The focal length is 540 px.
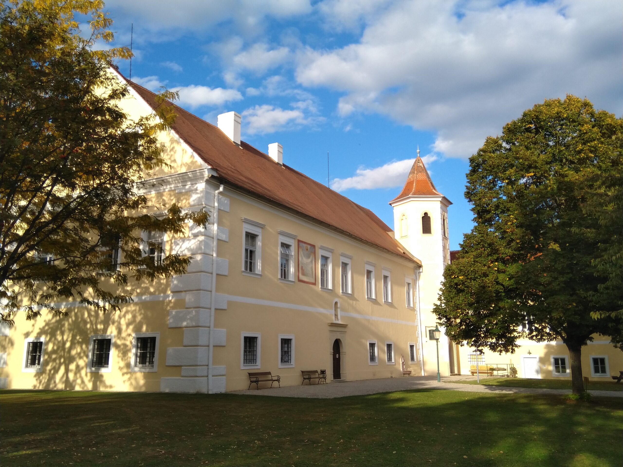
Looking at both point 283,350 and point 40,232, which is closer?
point 40,232

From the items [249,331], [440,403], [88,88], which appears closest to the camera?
[88,88]

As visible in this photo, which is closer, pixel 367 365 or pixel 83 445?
pixel 83 445

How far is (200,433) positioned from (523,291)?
383 inches

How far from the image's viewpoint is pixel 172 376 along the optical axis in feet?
57.0

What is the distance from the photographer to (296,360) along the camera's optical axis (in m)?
21.9

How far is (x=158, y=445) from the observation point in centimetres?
846

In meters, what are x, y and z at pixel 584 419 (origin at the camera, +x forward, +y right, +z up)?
(12.20, 6.12, -4.17)

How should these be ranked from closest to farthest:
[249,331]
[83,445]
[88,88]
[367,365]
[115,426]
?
[83,445], [115,426], [88,88], [249,331], [367,365]

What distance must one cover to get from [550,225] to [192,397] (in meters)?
11.2

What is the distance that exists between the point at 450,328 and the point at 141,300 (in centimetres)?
1032

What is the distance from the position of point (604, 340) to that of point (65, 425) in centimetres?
3039

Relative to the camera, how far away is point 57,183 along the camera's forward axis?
1223cm

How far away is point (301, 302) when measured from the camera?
23047 millimetres

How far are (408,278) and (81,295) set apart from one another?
24.7 meters

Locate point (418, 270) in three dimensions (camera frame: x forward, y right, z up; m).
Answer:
(36.84, 7.25, -2.49)

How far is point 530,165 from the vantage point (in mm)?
16297

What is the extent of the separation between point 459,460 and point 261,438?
3.30 meters

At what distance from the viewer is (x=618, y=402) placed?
15.7m

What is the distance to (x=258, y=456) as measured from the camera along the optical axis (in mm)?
7891

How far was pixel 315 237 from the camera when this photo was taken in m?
24.6

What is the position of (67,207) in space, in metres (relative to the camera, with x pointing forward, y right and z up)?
(12.01, -5.37, 0.58)
